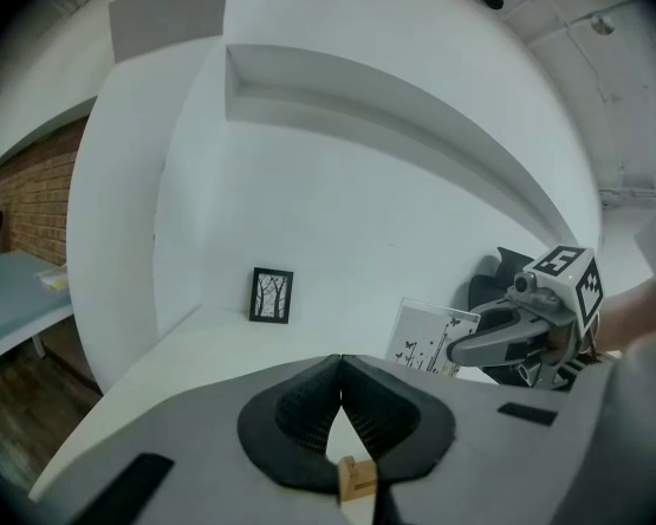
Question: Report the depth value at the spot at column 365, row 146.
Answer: 0.491 meters from the camera.

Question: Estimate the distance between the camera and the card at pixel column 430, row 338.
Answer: The depth is 0.144 meters.

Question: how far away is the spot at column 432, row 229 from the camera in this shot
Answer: 0.568 meters.

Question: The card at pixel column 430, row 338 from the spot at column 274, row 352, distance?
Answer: 0.339 meters

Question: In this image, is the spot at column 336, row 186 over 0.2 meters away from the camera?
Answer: yes

